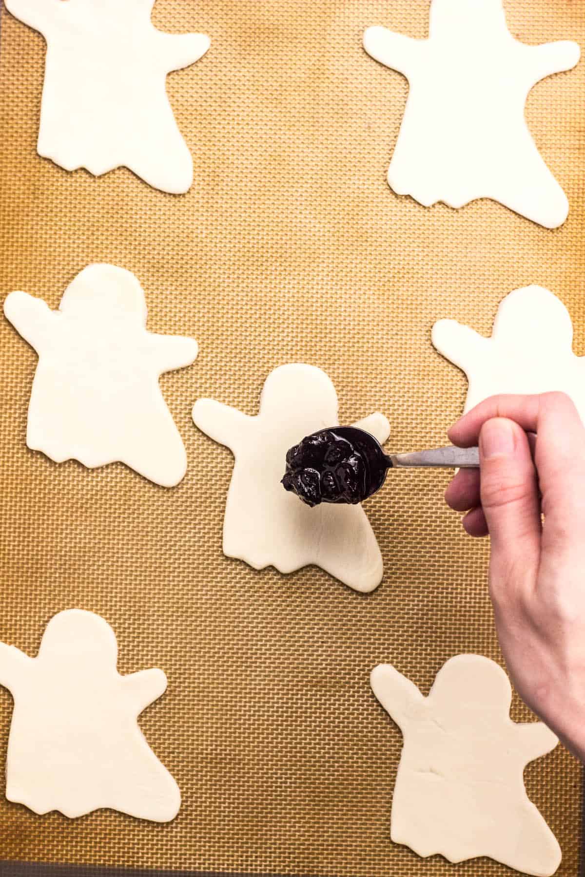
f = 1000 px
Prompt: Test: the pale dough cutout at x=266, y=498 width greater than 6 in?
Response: No

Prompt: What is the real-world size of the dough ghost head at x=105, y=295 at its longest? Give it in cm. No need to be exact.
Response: 4 cm end to end.

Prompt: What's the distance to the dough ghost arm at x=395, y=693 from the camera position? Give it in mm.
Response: It's roughly 470 mm from the lens.

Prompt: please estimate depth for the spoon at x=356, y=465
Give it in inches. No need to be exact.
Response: 17 in or so.

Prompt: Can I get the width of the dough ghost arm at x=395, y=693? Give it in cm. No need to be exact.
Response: About 2 cm, judging by the image.

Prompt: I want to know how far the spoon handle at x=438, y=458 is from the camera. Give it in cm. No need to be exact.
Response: That's 42 cm.

